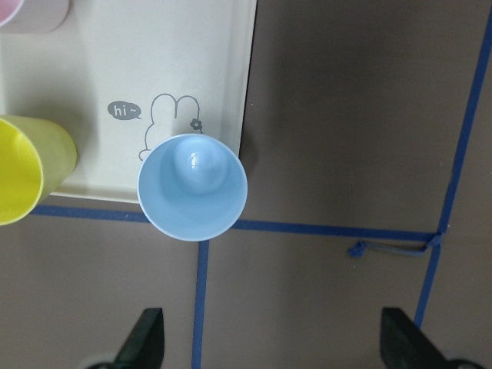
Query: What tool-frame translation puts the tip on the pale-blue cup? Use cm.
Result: left by 6.4, up by 3.7 and forward by 17.1
